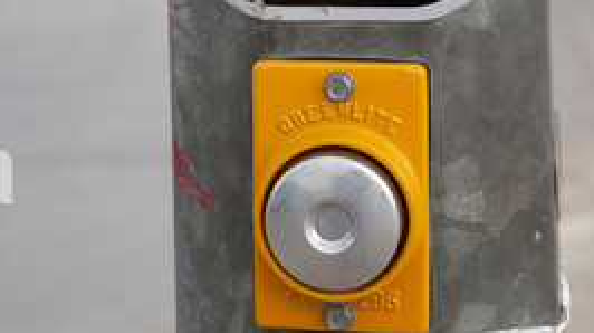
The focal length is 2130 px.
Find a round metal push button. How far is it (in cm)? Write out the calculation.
Location: (333, 220)
Edges: (327, 153), (342, 291)
Size in the image = sqrt((342 - 327)^2 + (291 - 153)^2) = 139 px
Real size: about 5.6 cm
Depth = focal length * real size / size in the image = 2130 * 5.6 / 139 = 85.8 cm
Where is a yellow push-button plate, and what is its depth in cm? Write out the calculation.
Location: (367, 137)
Edges: (338, 59), (353, 331)
Size in the image = sqrt((353 - 338)^2 + (331 - 59)^2) = 272 px
Real size: about 11.3 cm
Depth = focal length * real size / size in the image = 2130 * 11.3 / 272 = 88.5 cm
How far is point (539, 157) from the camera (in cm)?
90.1
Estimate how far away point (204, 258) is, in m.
0.932
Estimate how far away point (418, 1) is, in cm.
87.8
